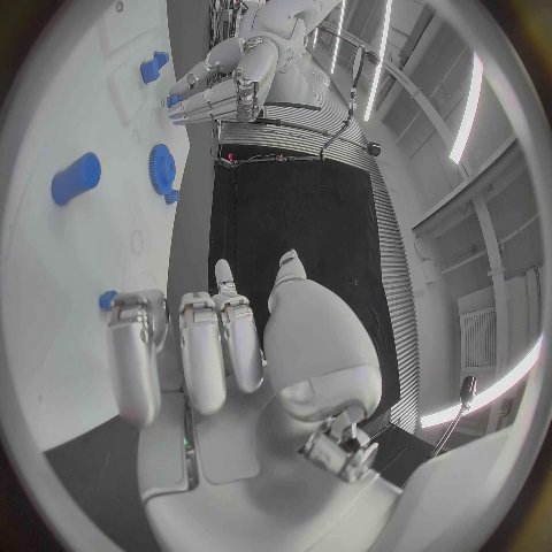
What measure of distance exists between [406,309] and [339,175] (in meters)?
1.270

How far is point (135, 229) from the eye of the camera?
13.8cm

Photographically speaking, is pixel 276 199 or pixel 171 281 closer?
pixel 171 281

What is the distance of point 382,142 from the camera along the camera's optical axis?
1.684 m

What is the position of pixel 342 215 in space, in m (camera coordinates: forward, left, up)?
(1.143, -0.577, 0.391)

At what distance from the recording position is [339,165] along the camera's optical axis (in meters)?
1.159

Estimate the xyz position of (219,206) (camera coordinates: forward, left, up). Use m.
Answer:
(1.008, 0.361, 0.389)

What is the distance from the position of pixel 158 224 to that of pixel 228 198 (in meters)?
0.914

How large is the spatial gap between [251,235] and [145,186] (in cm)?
89.2

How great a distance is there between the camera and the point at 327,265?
110.0 cm

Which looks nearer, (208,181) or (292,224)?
(208,181)

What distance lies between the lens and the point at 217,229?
3.282 feet

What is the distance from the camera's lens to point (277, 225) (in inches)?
41.71

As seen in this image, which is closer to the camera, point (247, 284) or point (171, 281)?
point (171, 281)

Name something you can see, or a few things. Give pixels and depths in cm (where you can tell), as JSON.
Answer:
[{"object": "peg", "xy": [75, 178]}, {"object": "gear", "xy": [159, 169], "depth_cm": 16.3}]

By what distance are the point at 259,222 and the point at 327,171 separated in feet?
2.250

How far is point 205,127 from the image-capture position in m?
0.419

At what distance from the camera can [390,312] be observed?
117.3cm
